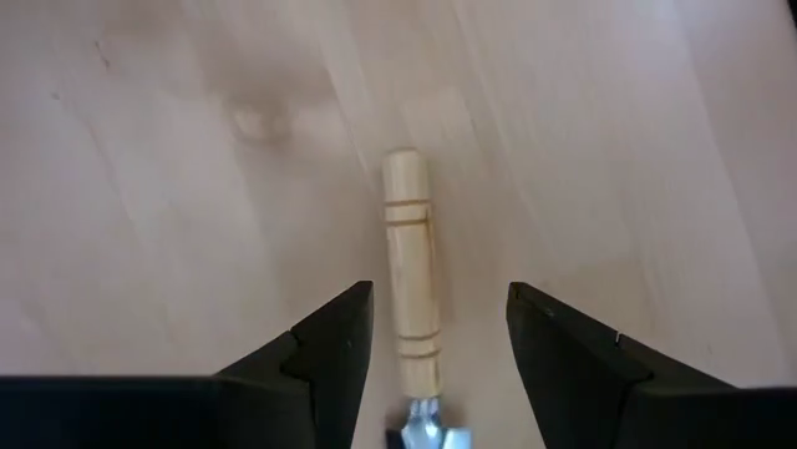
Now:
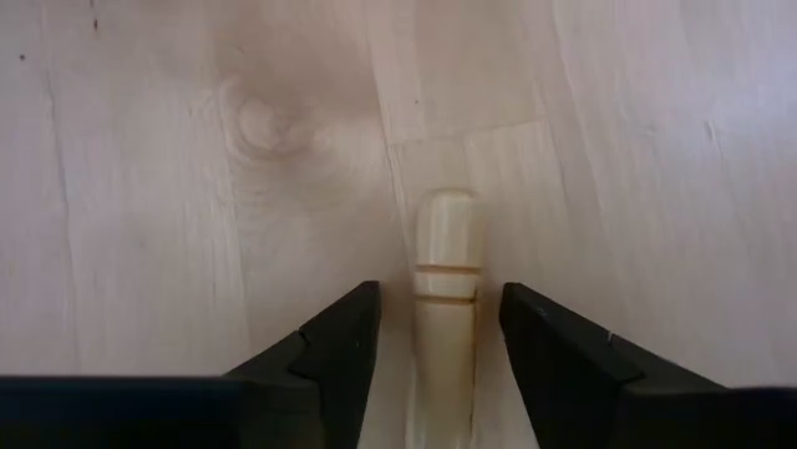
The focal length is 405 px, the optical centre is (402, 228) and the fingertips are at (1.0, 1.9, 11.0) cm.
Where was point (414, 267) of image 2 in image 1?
[382, 205]
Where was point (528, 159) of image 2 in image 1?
[449, 117]
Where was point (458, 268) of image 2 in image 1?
[414, 201]
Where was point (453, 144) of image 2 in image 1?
[393, 112]
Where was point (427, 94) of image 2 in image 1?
[367, 79]
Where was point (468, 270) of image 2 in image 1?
[421, 201]
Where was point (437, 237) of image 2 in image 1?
[397, 183]
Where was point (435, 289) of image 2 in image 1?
[399, 217]
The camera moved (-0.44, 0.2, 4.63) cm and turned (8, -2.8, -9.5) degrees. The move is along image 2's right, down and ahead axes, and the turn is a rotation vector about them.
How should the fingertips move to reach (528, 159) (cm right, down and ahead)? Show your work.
In image 1: (449, 117)
Lens distortion: small
Corrected for the turn = (449, 117) rotated by (-8, 2.8, 9.5) degrees = (480, 186)
Disparity in x = 480 - 528 = -48 px
Pixels from centre = 480 - 402 = 78 px
Depth = (focal length · move right - pixels from centre · move ahead) / disparity = (405 · (-0.44) - 78 · 4.63) / (-48) = (-178.2 - 361.14) / (-48) = -539.34 / (-48) = 11.2 cm
Right of the camera = (x - centre x) · depth / focal length = (528 - 402) · 11.2 / 405 = 3.5 cm
Down from the camera = (y - centre y) · depth / focal length = (159 - 228) · 11.2 / 405 = -1.9 cm
Offset = (right, down, depth) - fingertips = (3.5, -1.9, 11.2) - (1.0, 1.9, 11.0) = (2.5, -3.8, 0.2) cm
Would the fingertips close on that exact spot? no
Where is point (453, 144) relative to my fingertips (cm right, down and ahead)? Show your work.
In image 1: (393, 112)
Lens distortion: small
Corrected for the turn = (393, 112) rotated by (-8, 2.8, 9.5) degrees = (427, 173)
Disparity in y = 173 - 144 = 29 px
Pixels from centre = 173 - 228 = -55 px
Depth = (focal length · move down - pixels from centre · move ahead) / disparity = (405 · 0.2 - (-55) · 4.63) / 29 = (81 - (-254.65)) / 29 = 335.65 / 29 = 11.6 cm
Right of the camera = (x - centre x) · depth / focal length = (453 - 402) · 11.6 / 405 = 1.5 cm
Down from the camera = (y - centre y) · depth / focal length = (144 - 228) · 11.6 / 405 = -2.4 cm
Offset = (right, down, depth) - fingertips = (1.5, -2.4, 11.6) - (1.0, 1.9, 11.0) = (0.5, -4.3, 0.6) cm
Would the fingertips close on that exact spot? no
